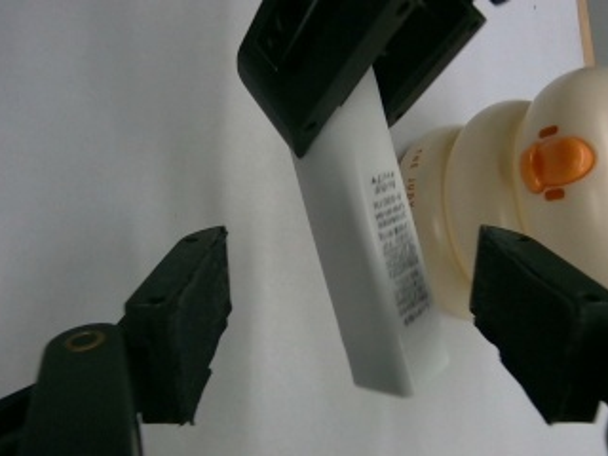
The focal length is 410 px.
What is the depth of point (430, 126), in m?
0.24
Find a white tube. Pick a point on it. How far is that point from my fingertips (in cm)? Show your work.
Where the fingertips would meet: at (349, 251), depth ≈ 11.2 cm
White tube: at (348, 175), depth ≈ 8.9 cm
Ahead = object depth − fingertip depth = 8.9 − 11.2 = -2.3 cm
Right of the fingertips ≈ -0.2 cm
Down from the fingertips ≈ -1.8 cm
Total distance = √(ahead² + right² + down²) = √((-2.3)² + (-0.2)² + (-1.8)²) = 2.9 cm
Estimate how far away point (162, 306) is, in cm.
6.5
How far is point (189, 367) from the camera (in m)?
0.07
